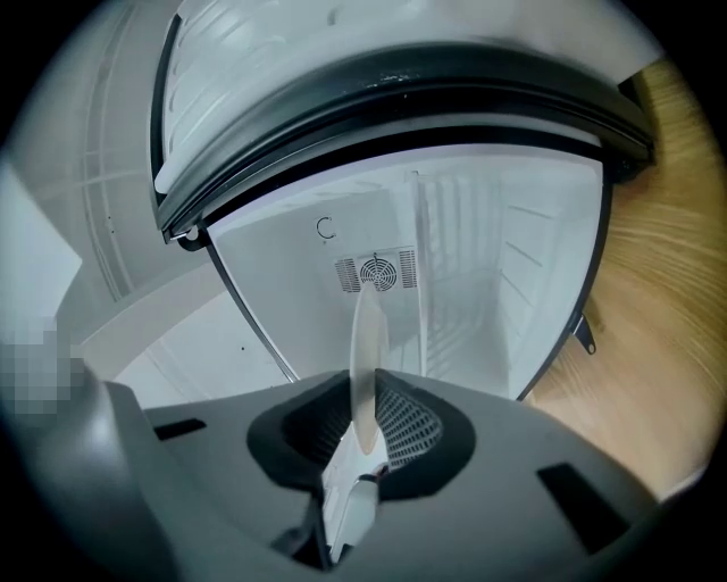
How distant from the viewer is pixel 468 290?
1.150ft

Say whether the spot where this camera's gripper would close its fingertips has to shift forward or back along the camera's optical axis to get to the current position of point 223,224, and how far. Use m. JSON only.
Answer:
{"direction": "forward", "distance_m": 0.048}

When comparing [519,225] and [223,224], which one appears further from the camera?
[519,225]

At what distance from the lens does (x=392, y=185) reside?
0.909 ft

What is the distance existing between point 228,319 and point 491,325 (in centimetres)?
309.9

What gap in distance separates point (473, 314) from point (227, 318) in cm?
305.5

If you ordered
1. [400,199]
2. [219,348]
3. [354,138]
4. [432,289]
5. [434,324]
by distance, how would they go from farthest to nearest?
[219,348]
[434,324]
[432,289]
[400,199]
[354,138]

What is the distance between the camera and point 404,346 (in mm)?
403

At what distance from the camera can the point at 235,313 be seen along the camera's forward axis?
2.393 metres

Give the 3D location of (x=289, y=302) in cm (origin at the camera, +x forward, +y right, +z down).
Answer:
(29.3, -13.5, 2.5)

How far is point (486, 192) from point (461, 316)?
282 mm

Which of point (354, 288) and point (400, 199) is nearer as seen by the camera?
point (400, 199)

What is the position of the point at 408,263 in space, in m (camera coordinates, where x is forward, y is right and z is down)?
(0.352, 0.093, -0.055)

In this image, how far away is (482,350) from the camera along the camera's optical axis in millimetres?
326

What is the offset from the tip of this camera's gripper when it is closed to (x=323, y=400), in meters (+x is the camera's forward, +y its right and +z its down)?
(-0.035, -0.012, 0.000)

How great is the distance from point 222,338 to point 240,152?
3007mm

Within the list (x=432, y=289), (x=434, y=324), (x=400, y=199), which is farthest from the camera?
(x=434, y=324)

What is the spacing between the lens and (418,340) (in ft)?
1.335

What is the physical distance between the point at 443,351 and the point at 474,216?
0.958 ft

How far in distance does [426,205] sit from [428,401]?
1.017 feet

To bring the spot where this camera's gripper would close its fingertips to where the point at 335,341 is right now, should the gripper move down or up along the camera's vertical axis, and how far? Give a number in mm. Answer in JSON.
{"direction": "down", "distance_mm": 81}

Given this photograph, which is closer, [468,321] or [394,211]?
[394,211]

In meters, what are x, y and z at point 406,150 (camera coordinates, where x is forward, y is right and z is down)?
(0.092, 0.027, -0.090)

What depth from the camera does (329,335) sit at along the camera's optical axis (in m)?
0.406

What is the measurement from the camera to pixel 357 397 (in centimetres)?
9.5

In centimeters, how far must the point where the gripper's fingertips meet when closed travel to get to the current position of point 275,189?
15.4

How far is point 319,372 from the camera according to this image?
348 mm
